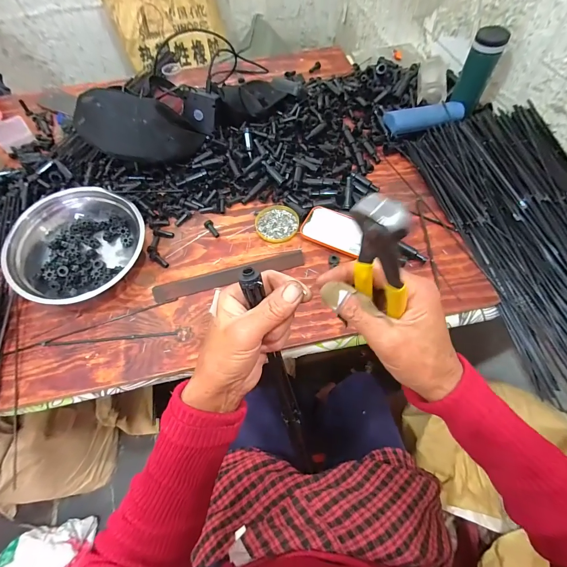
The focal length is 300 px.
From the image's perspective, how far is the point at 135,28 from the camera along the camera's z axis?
1317 mm

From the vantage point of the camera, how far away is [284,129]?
2.266 feet

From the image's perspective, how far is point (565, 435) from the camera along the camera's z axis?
53.3 centimetres

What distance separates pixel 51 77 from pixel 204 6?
98.0cm

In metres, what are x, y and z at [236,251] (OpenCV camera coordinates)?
(-0.088, -0.061, 0.569)

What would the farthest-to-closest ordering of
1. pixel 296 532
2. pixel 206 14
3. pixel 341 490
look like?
pixel 206 14, pixel 341 490, pixel 296 532

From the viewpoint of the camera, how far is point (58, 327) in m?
0.508

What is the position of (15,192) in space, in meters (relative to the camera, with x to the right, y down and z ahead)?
(-0.571, -0.193, 0.637)

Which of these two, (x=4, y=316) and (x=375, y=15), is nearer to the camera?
(x=4, y=316)

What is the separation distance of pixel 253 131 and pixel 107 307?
1.538ft

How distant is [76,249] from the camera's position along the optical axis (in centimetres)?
55.5

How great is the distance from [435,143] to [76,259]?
75.4 centimetres

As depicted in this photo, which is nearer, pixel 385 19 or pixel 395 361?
pixel 395 361

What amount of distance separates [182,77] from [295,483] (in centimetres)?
105.0

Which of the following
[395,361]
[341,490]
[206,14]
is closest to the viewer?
[395,361]

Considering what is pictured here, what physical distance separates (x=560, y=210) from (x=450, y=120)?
282mm

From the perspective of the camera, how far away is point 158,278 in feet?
1.778

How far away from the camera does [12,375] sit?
468 mm

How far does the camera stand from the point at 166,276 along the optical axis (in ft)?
1.791

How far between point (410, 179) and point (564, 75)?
11.75 inches

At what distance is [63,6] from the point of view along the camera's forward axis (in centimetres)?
135.9

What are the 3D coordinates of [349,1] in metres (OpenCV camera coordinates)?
(0.297, -1.266, 1.342)

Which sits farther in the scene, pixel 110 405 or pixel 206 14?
pixel 206 14
